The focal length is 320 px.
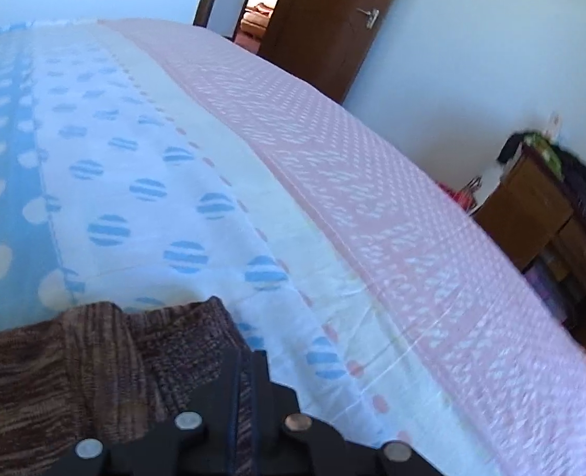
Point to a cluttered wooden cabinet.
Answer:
(568, 246)

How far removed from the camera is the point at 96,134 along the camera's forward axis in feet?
0.869

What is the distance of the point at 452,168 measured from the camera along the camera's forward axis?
5.911 ft

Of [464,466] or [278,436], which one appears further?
[464,466]

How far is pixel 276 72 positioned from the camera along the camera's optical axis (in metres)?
0.682

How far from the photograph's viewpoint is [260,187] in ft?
1.001

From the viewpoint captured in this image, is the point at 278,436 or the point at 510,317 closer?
the point at 278,436

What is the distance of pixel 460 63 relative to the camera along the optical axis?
1.555 metres

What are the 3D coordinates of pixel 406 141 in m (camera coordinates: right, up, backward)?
(0.757, 0.644, -1.961)

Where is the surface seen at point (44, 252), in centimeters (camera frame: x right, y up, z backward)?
(-15.9, -0.5, -16.1)

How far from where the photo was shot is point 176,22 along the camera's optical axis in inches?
34.37

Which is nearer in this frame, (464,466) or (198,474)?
(198,474)

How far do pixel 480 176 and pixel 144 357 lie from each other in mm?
1987

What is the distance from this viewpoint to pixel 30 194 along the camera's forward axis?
0.605 feet

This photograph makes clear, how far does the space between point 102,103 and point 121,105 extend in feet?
0.087

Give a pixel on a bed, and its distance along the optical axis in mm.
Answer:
(161,142), 294 mm

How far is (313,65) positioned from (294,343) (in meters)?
2.421

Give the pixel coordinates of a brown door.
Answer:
(338, 1)

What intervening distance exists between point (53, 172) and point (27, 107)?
163 mm

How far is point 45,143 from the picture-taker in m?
0.229
